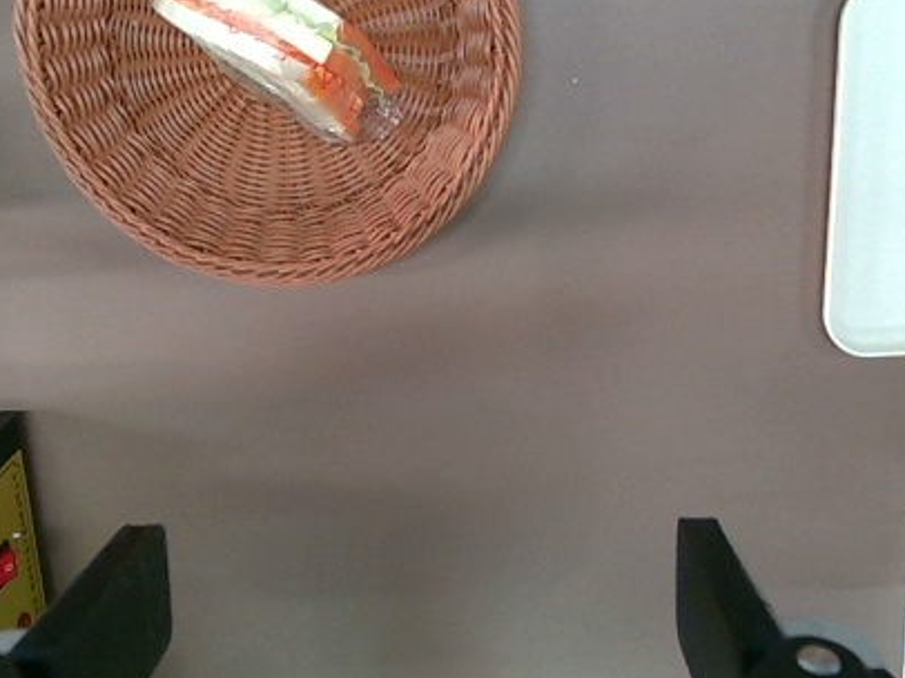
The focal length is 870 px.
[request] Say the wrapped triangular sandwich is blown rightward. Does it drift toward the middle or the edge of the image?
[reply] The middle.
[request] Would a rule saying the gripper must be to the left of the wrapped triangular sandwich, in the camera's view, be satisfied?
[reply] No.
[request] To put the round brown wicker basket at <163, 188> dead centre, is aiming the camera a bit more to the right the correct fix?
[reply] No.
